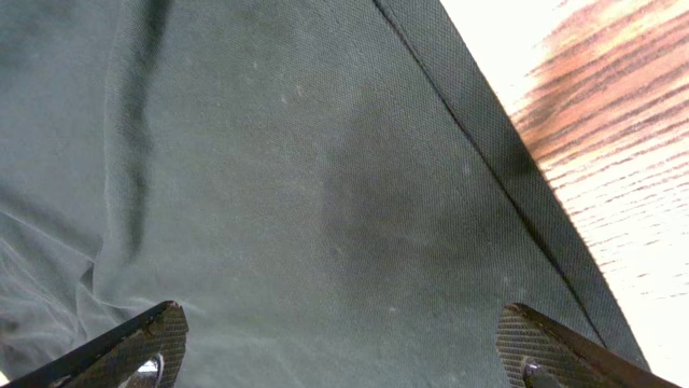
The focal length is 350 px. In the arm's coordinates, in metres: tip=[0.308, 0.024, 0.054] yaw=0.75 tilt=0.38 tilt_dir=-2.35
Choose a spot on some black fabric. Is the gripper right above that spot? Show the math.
Black fabric: at (269, 168)
Going straight down, the gripper lands at: (398, 214)
Gap right in the image ≈ -0.063 m
Gap up in the image ≈ 0.011 m
Image right, in the arm's axes = (cos(yaw), sin(yaw)) = (cos(0.75), sin(0.75)) = (0.732, 0.682)
Image up, in the arm's axes = (-sin(yaw), cos(yaw)) = (-0.682, 0.732)
Move = gap right * image right + gap up * image up = -0.063 * (0.732, 0.682) + 0.011 * (-0.682, 0.732) = (-0.054, -0.035) m
New position = tip + move = (0.308, 0.024) + (-0.054, -0.035) = (0.254, -0.011) m
Length of the move = sqrt((-0.054)^2 + (-0.035)^2) = 0.064 m
Lined up (within 0.02 m)? 0.064 >= 0.02, so no
